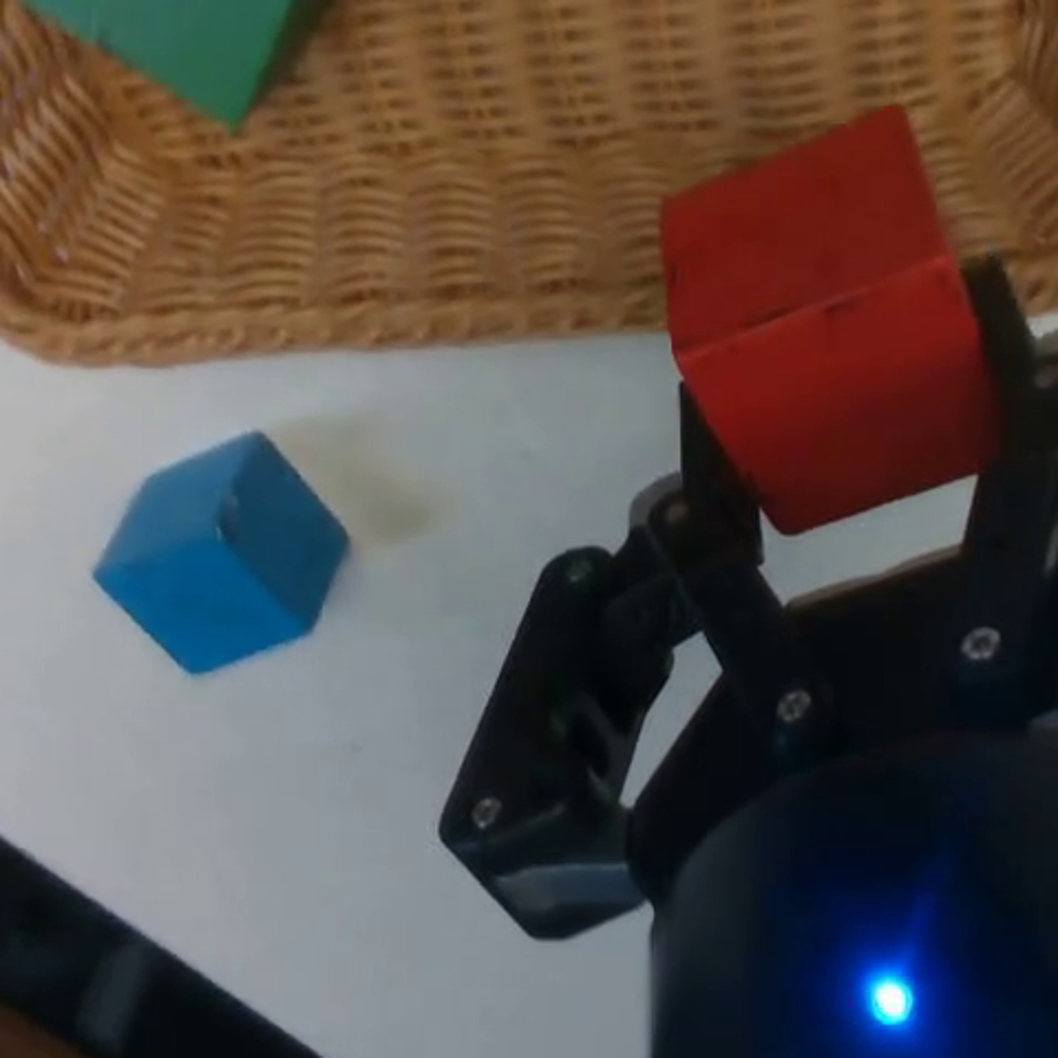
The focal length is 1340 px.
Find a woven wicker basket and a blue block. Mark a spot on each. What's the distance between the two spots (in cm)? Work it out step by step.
Woven wicker basket: at (458, 175), depth ≈ 35.0 cm
Blue block: at (221, 557), depth ≈ 40.4 cm
Offset across the image ≈ 12.7 cm
Depth offset = 40.4 − 35.0 = 5.4 cm
Distance = √(offset across the image² + depth offset²) = √(12.7² + 5.4²) = 13.8 cm
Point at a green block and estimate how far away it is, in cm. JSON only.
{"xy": [217, 54], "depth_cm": 28.7}
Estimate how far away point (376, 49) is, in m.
0.339
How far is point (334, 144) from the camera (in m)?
0.355
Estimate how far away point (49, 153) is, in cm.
34.1
